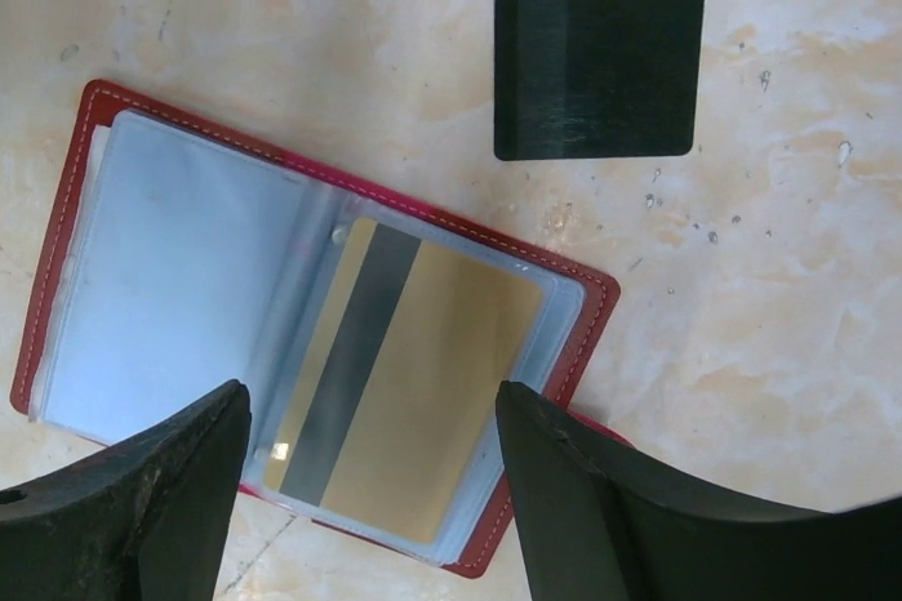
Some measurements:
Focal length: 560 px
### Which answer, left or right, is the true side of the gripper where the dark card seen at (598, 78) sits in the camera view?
right

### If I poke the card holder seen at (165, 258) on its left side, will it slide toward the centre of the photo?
yes

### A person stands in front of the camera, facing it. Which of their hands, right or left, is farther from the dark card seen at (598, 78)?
right

